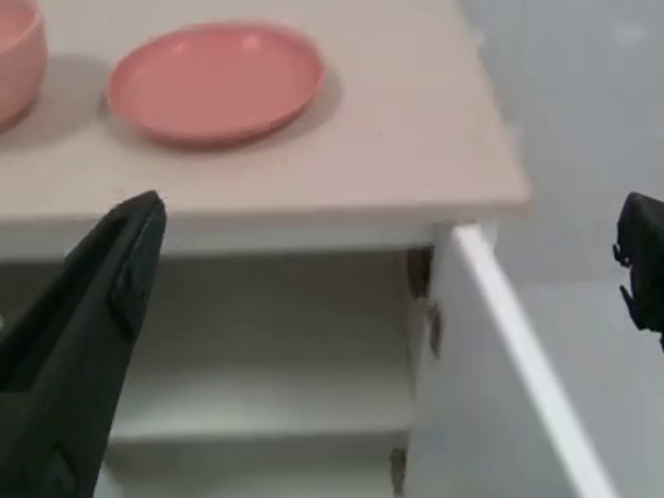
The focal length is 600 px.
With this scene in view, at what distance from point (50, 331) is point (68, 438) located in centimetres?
1.8

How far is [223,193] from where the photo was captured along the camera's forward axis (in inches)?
15.34

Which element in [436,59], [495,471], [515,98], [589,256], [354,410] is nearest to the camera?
[495,471]

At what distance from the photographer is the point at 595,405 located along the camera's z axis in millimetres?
1096

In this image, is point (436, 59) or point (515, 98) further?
point (515, 98)

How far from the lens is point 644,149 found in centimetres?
110.3

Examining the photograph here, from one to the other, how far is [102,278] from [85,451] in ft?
0.09

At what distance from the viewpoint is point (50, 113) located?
1.534ft

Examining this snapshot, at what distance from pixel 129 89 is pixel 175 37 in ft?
0.24

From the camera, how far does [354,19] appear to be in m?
0.56

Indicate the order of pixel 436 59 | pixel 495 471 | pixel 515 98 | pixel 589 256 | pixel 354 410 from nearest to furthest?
pixel 495 471
pixel 436 59
pixel 354 410
pixel 515 98
pixel 589 256

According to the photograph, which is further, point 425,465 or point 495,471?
point 425,465

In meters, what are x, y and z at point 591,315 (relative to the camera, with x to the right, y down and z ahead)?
(0.536, 0.139, 1.225)

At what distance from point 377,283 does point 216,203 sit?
0.43 metres

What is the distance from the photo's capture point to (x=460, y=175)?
1.279 ft

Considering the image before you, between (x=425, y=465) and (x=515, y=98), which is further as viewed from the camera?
(x=515, y=98)

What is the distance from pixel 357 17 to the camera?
557 mm

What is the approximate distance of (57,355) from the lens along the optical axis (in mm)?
85

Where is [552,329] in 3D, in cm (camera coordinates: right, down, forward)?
(44.8, 16.6, 120.8)

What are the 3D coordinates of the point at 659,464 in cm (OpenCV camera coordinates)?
(56.3, 37.2, 101.7)

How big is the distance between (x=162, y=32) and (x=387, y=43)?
8.23 inches

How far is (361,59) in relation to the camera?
502mm

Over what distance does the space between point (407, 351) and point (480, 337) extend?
35.2 cm
